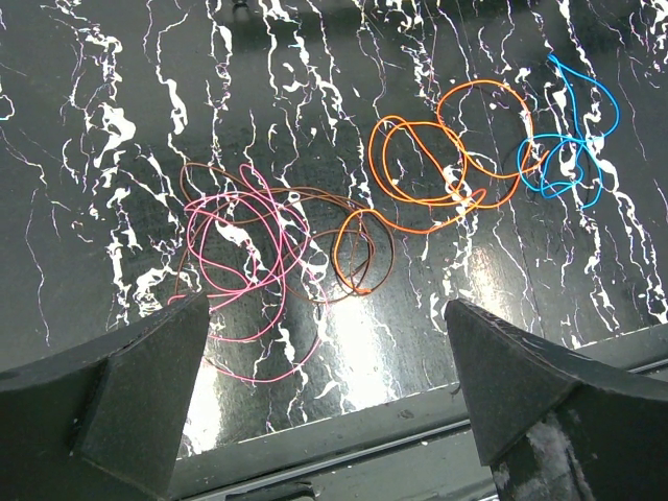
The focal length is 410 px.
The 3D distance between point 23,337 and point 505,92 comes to 0.50 m.
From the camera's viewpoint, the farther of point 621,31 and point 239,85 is point 621,31.
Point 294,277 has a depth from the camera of 0.36 m.
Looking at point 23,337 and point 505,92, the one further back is point 505,92.
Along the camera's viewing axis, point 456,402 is 0.38 m out.
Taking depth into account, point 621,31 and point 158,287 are 0.56 m apart.
